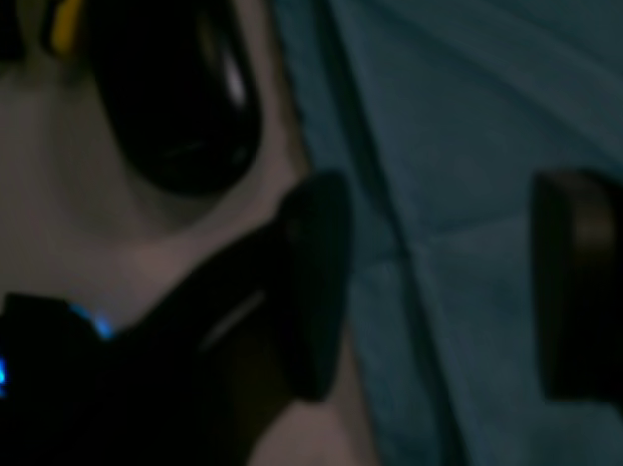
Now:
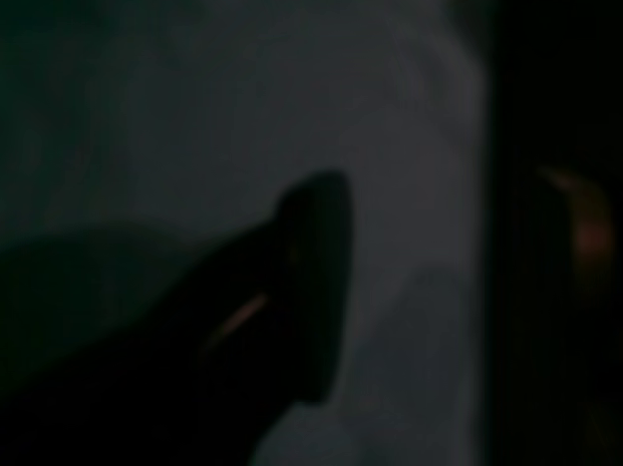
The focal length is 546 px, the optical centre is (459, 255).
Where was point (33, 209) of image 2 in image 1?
out of view
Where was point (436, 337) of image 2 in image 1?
out of view
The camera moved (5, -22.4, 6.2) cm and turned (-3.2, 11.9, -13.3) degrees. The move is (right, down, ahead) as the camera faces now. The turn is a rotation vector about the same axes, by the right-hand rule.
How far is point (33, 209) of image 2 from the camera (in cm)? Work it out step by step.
Same point in image 1: out of view, so can't triangulate
Estimated depth ≈ 14.5 cm
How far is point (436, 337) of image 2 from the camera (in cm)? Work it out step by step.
Same point in image 1: out of view, so can't triangulate
Estimated depth ≈ 15.6 cm
